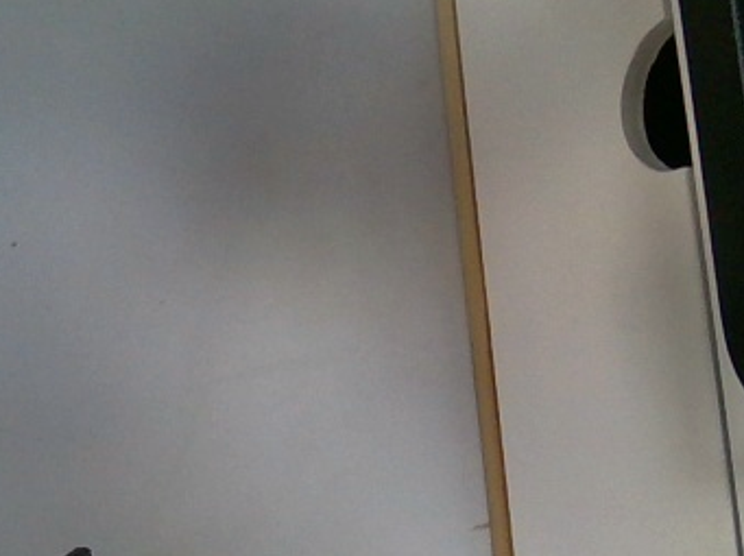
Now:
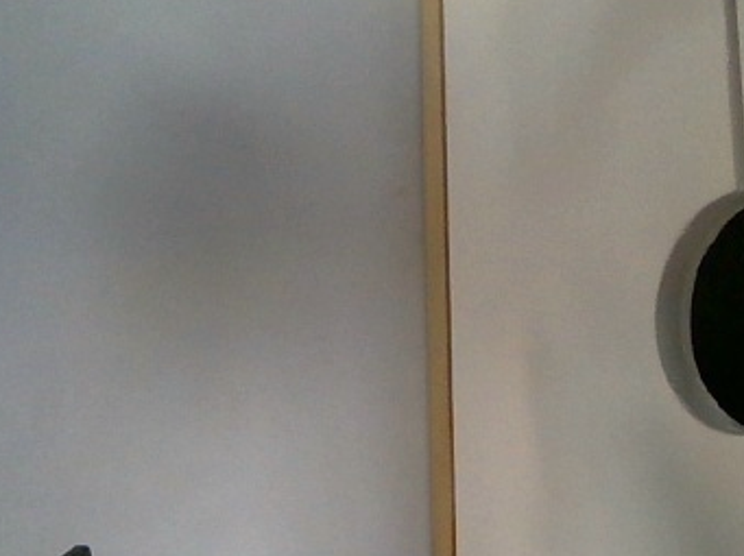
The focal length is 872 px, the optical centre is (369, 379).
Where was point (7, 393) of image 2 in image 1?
[163, 225]
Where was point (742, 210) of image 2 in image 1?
[670, 26]
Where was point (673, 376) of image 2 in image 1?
[635, 143]
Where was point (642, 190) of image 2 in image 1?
[606, 29]
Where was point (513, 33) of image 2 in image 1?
out of view
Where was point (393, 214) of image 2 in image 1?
[421, 97]
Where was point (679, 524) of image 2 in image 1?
[646, 234]
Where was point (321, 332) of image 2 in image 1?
[377, 183]
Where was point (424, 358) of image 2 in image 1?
[452, 202]
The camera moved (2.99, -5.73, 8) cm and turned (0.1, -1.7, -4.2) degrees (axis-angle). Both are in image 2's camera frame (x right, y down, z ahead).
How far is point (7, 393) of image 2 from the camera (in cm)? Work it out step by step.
Match in image 1: (163, 225)
Lens distortion: small
Corrected for the turn = (163, 225) rotated by (-0.1, 1.7, 4.2) degrees = (202, 214)
Shift in x = 202 - 7 = 195 px
Pixels from centre = 202 - 369 = -167 px
Depth = (focal length * move right - pixels from centre * move ahead) / shift = (872 * 2.99 - (-167) * 8) / 195 = (2607.28 - (-1336)) / 195 = 3943.28 / 195 = 20.2 cm
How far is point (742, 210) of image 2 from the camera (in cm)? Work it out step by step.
Match in image 1: (670, 26)
Lens distortion: small
Corrected for the turn = (670, 26) rotated by (-0.1, 1.7, 4.2) degrees = (724, 48)
Shift in y = 48 - 210 = -162 px
Pixels from centre = 48 - 379 = -331 px
Depth = (focal length * move down - pixels from centre * move ahead) / shift = (872 * (-5.73) - (-331) * 8) / (-162) = (-4996.56 - (-2648)) / (-162) = -2348.56 / (-162) = 14.5 cm
